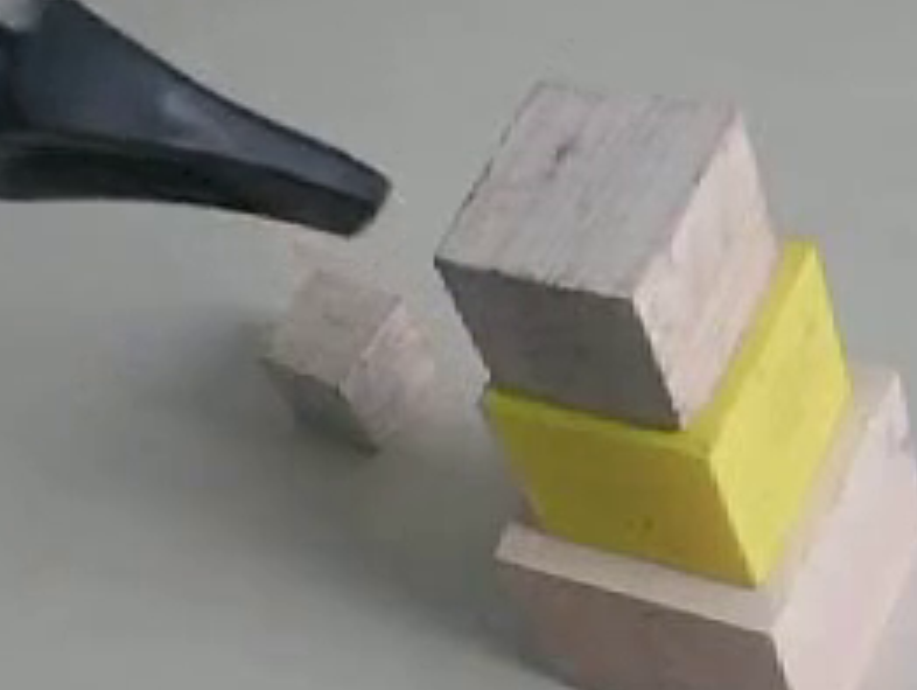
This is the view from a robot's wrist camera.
To make the smallest wood cube near (344, 355) bump the small wood cube near (610, 250) by a sideways shove, should the shove go rightward or leftward, as the camera sees it?

rightward

Would a robot that believes the smallest wood cube near (344, 355) is further left than the small wood cube near (610, 250) in this view be mistaken?

no

